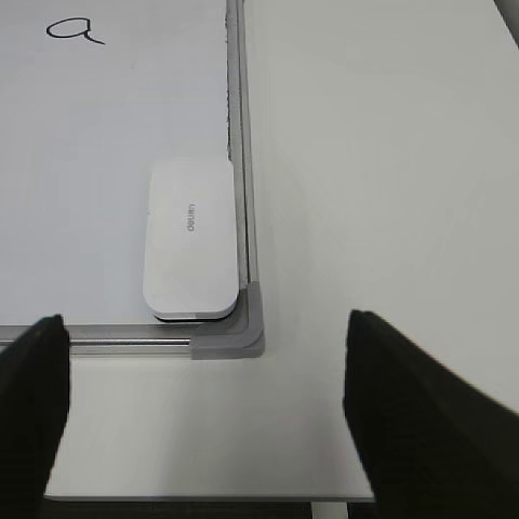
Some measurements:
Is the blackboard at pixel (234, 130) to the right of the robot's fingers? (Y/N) Y
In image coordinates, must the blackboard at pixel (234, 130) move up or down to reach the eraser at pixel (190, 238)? down
